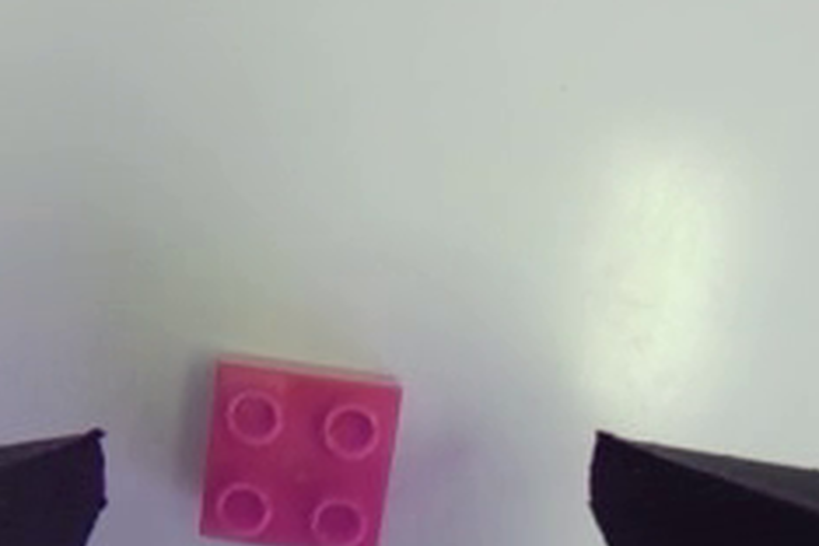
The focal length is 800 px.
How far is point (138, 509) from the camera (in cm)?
14.8
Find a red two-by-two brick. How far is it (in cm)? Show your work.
Position in the image: (302, 463)
Edges: (204, 444), (391, 472)
Size in the image = √((391 - 204)² + (472 - 444)²) = 189 px
Real size ≈ 3.1 cm
Depth = focal length × real size / size in the image = 800 × 3.1 / 189 = 13.1 cm
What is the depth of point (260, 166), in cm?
15.1
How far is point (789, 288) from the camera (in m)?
0.149
